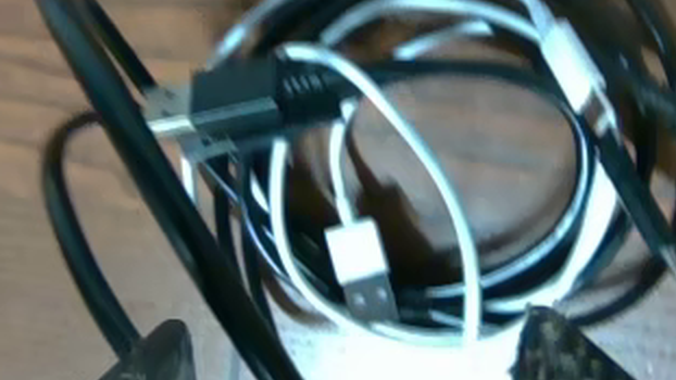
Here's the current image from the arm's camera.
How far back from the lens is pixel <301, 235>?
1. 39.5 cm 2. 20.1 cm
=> 2
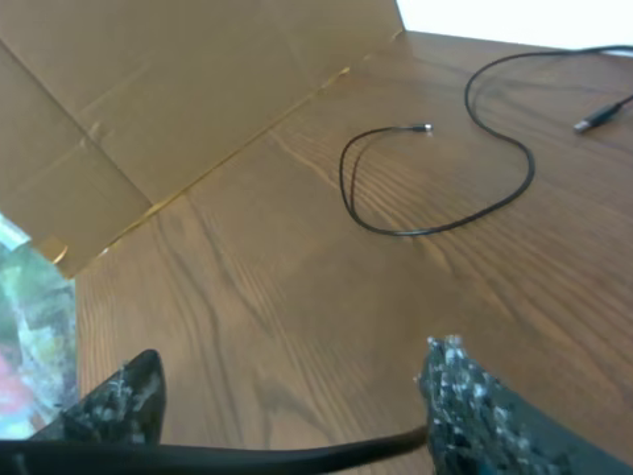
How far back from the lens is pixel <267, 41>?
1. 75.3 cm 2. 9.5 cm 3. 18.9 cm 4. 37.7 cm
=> 1
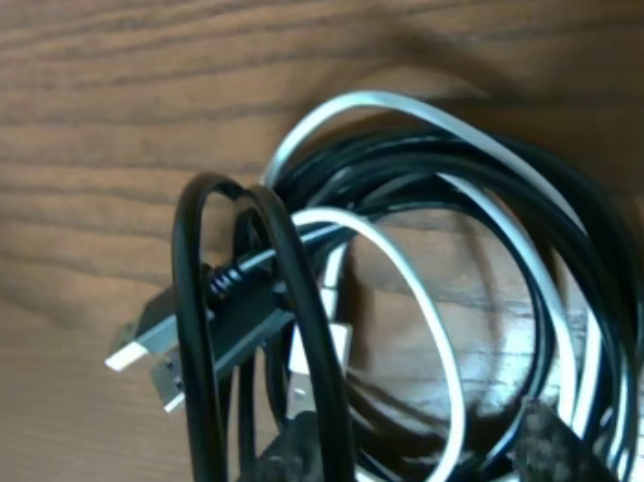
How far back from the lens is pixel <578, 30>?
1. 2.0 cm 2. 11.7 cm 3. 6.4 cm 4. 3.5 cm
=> 2
